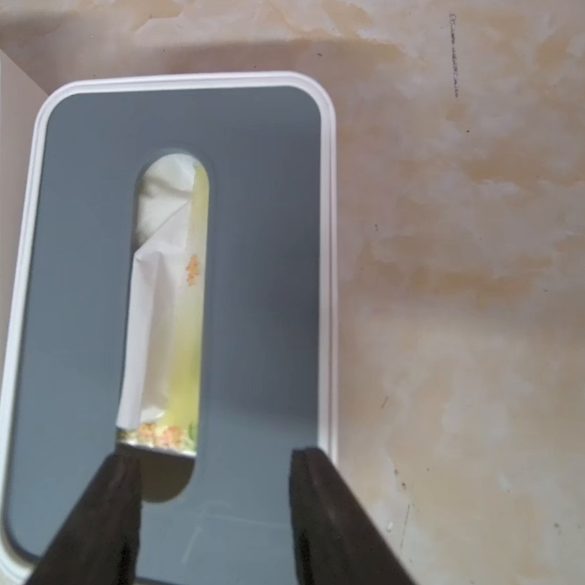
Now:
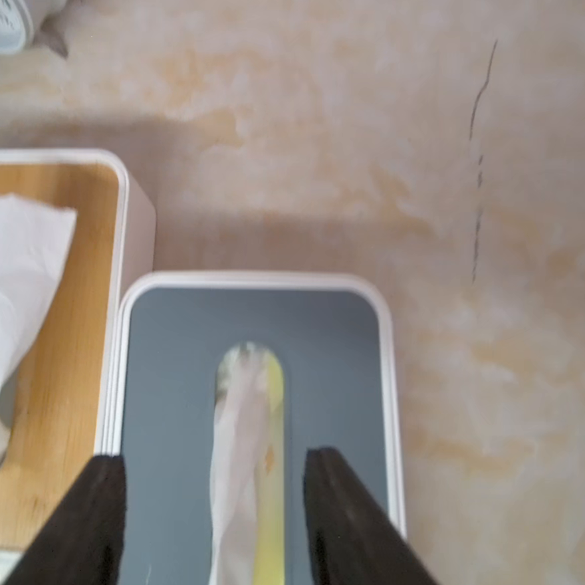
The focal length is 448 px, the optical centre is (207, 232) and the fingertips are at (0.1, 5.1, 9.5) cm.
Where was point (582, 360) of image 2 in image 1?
out of view
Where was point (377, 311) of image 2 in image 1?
[320, 107]
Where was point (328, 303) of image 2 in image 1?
[260, 101]
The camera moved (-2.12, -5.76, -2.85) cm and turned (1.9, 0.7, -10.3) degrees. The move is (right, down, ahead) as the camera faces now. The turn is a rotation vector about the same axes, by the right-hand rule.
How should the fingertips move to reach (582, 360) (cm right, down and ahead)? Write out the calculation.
In image 1: out of view, so can't triangulate
Depth ≈ 23.3 cm
Right of the camera ≈ 19.5 cm
Down from the camera ≈ 6.2 cm
Offset = (right, down, depth) - fingertips = (19.5, 6.2, 23.3) - (0.1, 5.1, 9.5) = (19.4, 1.1, 13.8) cm
Would closing now pinch that exact spot? no
